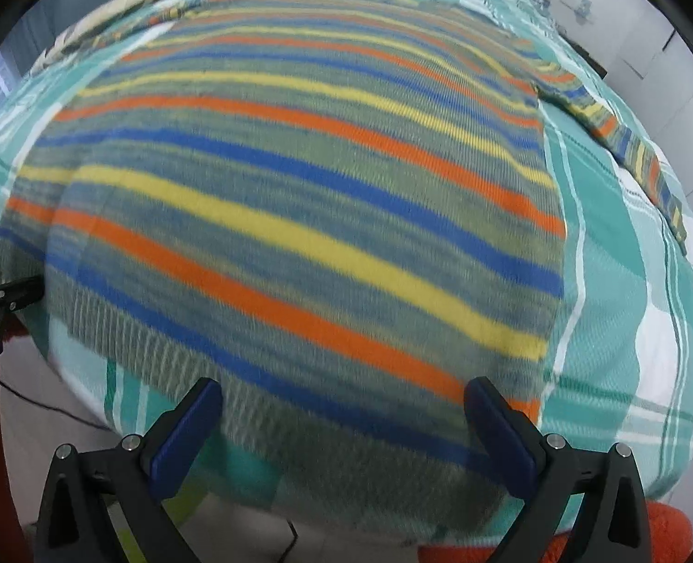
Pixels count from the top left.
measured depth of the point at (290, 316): 85 mm
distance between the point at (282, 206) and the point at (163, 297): 52 mm
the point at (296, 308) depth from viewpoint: 85 mm
